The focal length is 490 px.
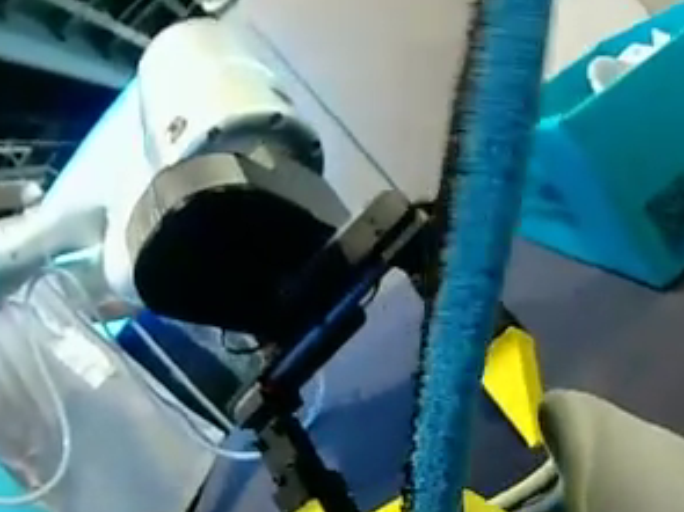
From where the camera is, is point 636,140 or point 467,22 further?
point 467,22

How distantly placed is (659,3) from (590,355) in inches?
79.65

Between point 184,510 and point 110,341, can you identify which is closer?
point 184,510

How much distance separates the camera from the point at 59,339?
2.577ft

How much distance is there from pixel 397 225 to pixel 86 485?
78.1 centimetres

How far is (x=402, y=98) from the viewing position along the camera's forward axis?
1.712m

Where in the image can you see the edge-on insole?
(478, 163)

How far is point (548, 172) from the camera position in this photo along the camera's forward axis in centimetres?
34.2

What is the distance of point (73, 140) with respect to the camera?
6264 millimetres

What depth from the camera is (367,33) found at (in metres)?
1.650

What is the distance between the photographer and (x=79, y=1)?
475.6 centimetres

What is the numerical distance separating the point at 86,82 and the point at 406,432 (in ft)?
22.971

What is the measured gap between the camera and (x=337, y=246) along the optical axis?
21.2 centimetres

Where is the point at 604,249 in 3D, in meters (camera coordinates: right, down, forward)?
(0.201, -0.009, 0.340)

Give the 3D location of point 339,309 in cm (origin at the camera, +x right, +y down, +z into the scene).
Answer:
(-0.1, 2.4, 21.9)

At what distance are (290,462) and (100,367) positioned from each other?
760 millimetres

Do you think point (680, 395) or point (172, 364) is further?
point (172, 364)

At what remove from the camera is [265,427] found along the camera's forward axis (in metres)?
0.227
